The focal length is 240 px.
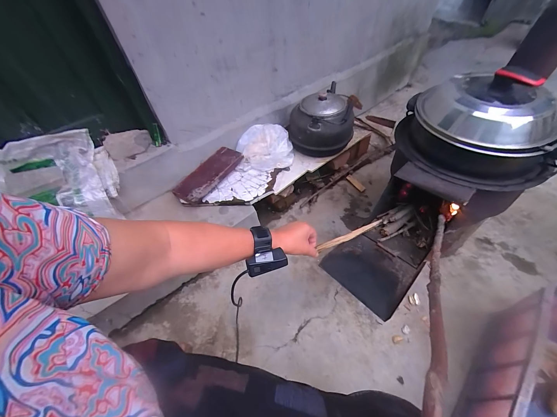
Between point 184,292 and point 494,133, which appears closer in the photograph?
point 494,133

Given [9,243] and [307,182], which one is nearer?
[9,243]

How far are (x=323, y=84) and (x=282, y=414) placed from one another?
3.978 feet

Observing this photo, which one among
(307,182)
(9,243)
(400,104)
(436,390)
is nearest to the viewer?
(9,243)

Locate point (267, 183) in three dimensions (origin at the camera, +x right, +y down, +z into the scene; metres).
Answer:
(-0.042, -0.093, 0.894)

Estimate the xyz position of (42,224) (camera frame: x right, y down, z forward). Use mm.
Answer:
(-193, 13, 194)

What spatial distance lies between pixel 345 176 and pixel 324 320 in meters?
0.650

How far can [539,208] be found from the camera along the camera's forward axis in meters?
0.969

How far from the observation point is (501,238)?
0.893 metres

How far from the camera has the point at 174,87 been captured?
2.509 feet

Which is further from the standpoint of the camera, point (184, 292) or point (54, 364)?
point (184, 292)

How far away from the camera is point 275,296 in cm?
80.5

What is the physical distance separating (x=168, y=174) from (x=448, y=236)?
98.2 cm

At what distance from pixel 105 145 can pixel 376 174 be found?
43.51 inches

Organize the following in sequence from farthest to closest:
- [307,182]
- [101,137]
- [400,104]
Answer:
[400,104] > [307,182] > [101,137]

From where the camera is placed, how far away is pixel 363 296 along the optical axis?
52.2 cm

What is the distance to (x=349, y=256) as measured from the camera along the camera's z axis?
603mm

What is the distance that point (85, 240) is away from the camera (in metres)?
0.224

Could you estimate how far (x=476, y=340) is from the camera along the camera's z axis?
0.663 m

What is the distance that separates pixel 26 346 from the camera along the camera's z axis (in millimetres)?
164

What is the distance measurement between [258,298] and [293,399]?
1.790 ft

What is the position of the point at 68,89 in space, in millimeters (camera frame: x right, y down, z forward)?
(-626, -355, 710)

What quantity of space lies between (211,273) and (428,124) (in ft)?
2.773
